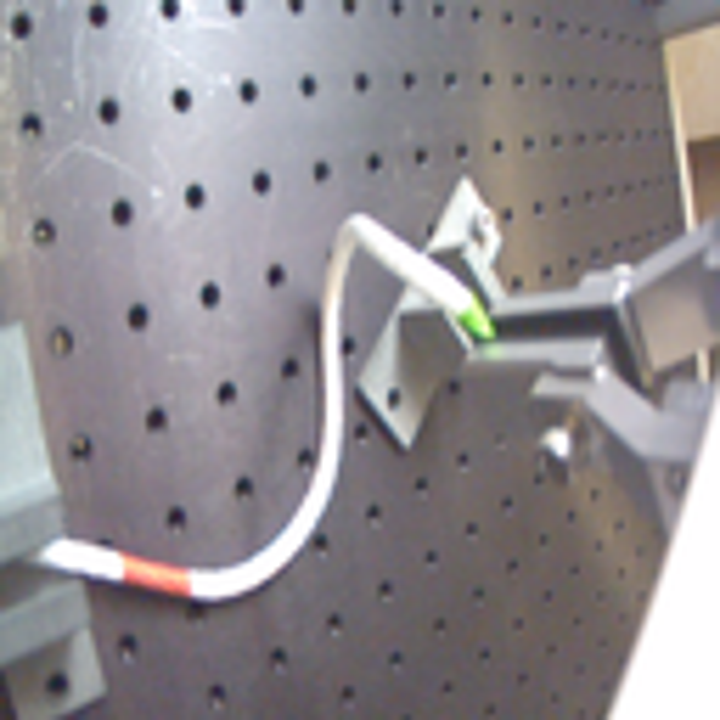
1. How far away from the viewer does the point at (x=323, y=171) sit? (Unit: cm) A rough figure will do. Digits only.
23
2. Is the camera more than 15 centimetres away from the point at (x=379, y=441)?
yep
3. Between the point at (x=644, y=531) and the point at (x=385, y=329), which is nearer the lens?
point at (x=385, y=329)
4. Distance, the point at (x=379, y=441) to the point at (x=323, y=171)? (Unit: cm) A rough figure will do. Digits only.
8
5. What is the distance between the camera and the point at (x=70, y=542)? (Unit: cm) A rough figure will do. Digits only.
16
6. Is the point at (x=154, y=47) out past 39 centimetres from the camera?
nope
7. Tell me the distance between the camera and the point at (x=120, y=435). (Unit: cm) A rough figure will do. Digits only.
17
